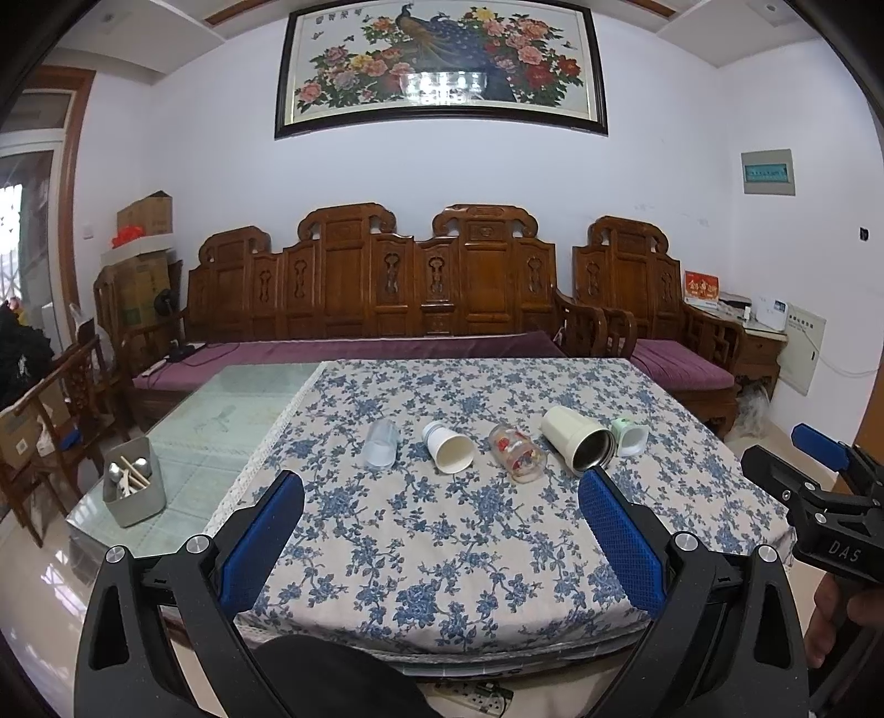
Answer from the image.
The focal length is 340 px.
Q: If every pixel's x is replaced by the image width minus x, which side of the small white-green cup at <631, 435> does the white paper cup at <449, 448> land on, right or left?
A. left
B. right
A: B
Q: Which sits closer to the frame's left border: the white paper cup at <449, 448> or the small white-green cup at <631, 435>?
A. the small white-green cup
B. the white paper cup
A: B
